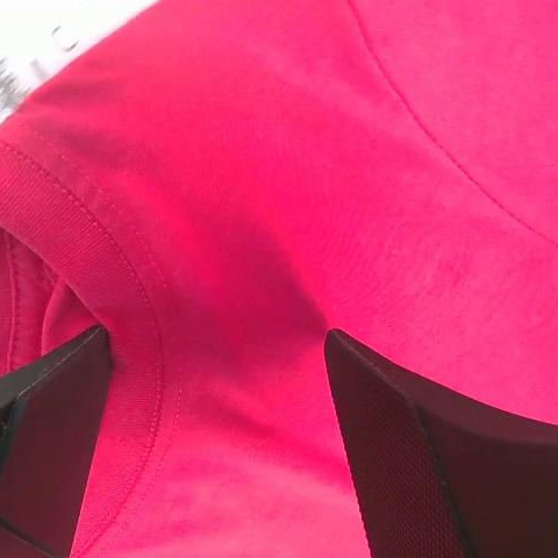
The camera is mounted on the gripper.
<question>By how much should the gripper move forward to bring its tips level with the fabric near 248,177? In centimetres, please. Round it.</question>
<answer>Close to 3 centimetres.</answer>
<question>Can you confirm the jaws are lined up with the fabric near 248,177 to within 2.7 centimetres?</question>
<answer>No</answer>
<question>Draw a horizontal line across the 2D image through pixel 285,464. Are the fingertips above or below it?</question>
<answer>The fingertips appear above pixel 285,464 in the 2D image.</answer>
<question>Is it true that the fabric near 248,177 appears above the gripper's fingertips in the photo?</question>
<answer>Yes.</answer>
